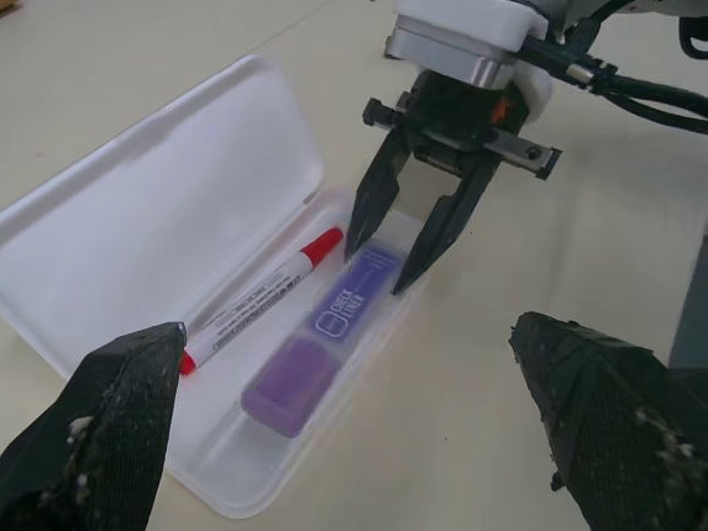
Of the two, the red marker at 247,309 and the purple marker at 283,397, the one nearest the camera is the purple marker.
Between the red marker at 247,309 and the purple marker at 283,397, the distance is 7 cm.
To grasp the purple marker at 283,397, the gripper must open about 3 cm.
